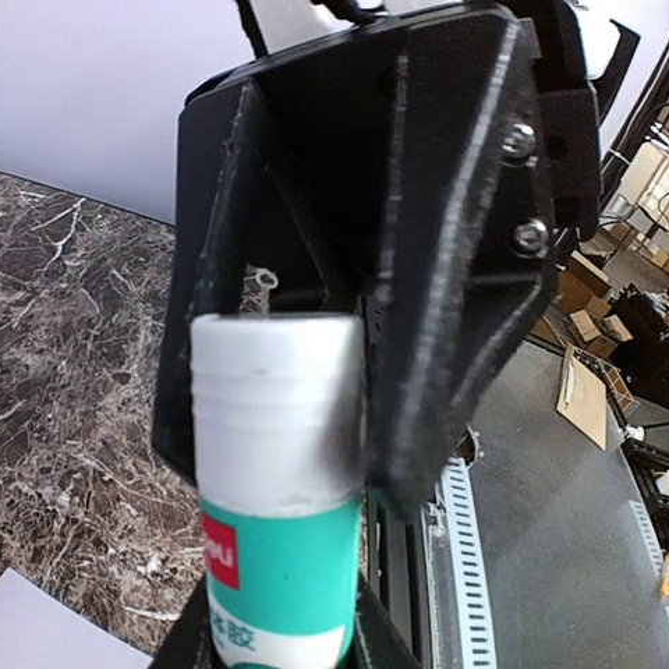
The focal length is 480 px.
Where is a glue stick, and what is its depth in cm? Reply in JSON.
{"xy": [275, 379], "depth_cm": 5.5}
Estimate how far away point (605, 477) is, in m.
0.555
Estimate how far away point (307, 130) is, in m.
0.099
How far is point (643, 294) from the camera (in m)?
2.783
